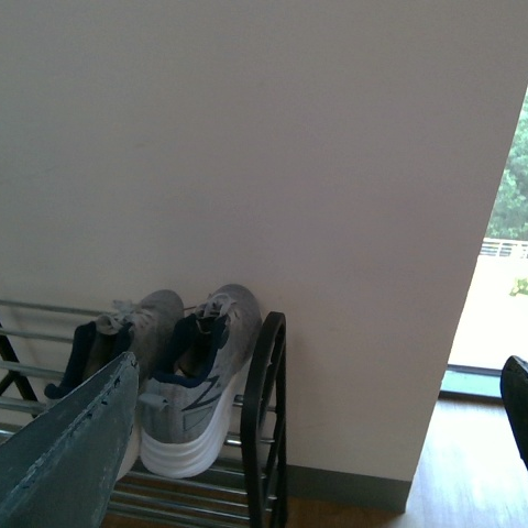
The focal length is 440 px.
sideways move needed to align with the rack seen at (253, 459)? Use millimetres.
About 42 millimetres to the left, I think.
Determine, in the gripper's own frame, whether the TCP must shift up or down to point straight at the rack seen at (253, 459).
In the gripper frame, pointing straight at the rack seen at (253, 459) requires the gripper to move down.
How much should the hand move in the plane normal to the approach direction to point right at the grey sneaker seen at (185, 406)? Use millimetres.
It's 95 millimetres to the left and 227 millimetres down in the gripper's frame.
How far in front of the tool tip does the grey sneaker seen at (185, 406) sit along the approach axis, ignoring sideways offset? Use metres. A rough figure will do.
Close to 0.20 metres.
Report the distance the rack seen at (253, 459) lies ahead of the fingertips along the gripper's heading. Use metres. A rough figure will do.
Around 0.23 metres to go.
